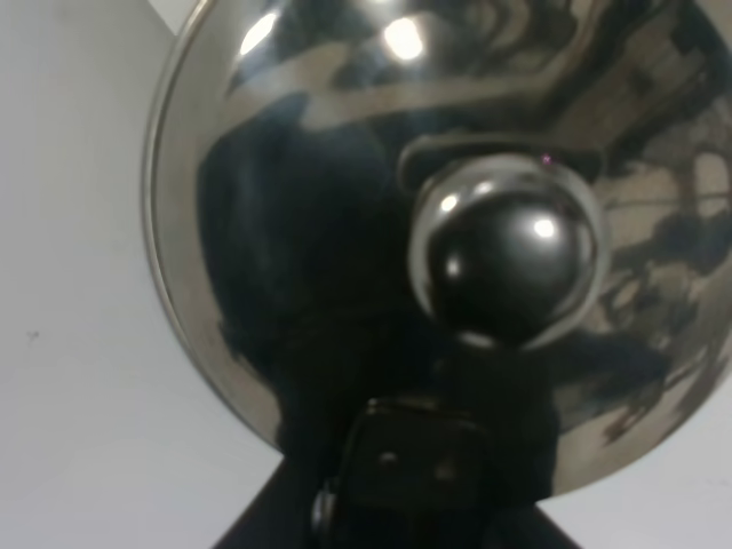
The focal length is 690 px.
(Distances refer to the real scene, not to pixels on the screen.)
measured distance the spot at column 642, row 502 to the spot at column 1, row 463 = 30 cm
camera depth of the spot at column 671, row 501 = 30 cm
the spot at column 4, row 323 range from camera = 33 cm
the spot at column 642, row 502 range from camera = 31 cm
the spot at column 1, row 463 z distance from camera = 33 cm
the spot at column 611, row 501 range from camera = 33 cm
